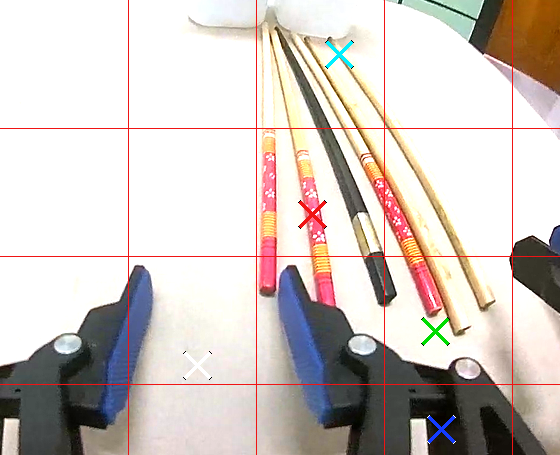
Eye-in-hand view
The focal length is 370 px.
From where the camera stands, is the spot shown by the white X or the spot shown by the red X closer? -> spot shown by the white X
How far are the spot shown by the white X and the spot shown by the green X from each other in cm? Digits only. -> 9.1
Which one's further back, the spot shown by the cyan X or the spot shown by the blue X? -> spot shown by the cyan X
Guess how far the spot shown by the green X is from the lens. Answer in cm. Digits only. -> 13.3
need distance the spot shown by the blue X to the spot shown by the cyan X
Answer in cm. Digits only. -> 26.3
